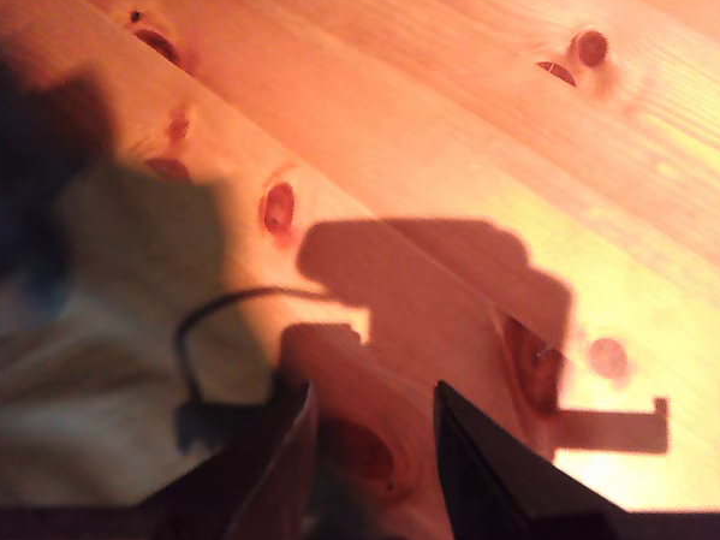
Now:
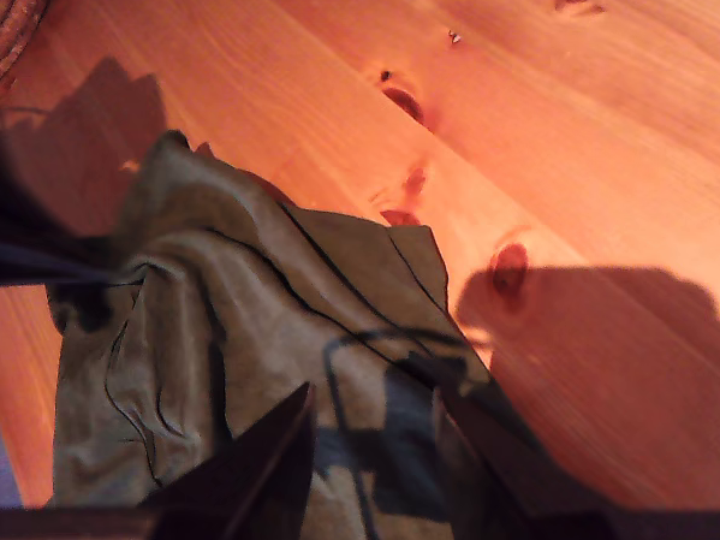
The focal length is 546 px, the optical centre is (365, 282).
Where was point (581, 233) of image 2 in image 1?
[338, 167]
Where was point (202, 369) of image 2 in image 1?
out of view
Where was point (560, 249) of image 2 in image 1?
[322, 183]
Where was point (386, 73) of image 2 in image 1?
[136, 14]
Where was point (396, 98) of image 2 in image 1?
[148, 40]
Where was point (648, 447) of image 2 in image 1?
[407, 350]
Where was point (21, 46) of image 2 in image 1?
out of view
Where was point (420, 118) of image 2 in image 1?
[176, 60]
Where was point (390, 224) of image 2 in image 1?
[156, 173]
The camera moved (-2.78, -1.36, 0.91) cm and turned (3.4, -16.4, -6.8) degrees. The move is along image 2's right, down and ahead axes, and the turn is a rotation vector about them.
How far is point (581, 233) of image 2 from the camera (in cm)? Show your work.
Match in image 1: (338, 167)
Lens distortion: small
Corrected for the turn = (338, 167) rotated by (-3.4, 16.4, 6.8) degrees = (508, 205)
Disparity in x = 508 - 581 = -73 px
Pixels from centre = 508 - 365 = 143 px
Depth = (focal length × move right - pixels from centre × move ahead) / disparity = (546 × (-2.78) - 143 × 0.91) / (-73) = (-1517.88 - 130.13) / (-73) = -1648.01 / (-73) = 22.6 cm
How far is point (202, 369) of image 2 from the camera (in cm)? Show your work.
Match in image 1: out of view, so can't triangulate
Depth by eye ≈ 27.2 cm
